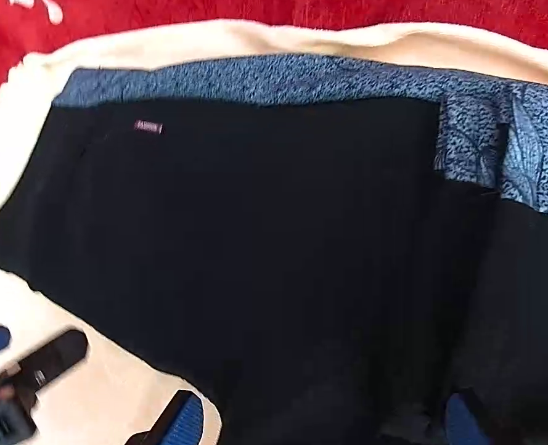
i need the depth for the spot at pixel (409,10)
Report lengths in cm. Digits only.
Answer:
17.4
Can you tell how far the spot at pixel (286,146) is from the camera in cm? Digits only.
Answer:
19.7
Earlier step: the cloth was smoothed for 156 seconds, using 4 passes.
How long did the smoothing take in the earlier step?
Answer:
156 seconds
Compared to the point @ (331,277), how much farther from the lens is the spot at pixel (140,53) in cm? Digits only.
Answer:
11.7
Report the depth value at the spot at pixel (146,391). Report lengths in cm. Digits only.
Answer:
19.3
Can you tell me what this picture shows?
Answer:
A dark garment or piece of fabric with a patterned blue trim lies on a cream cloth over a red surface, with parts of a gripper visible at the bottom.
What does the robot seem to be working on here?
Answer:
Apparently handling or folding a garment
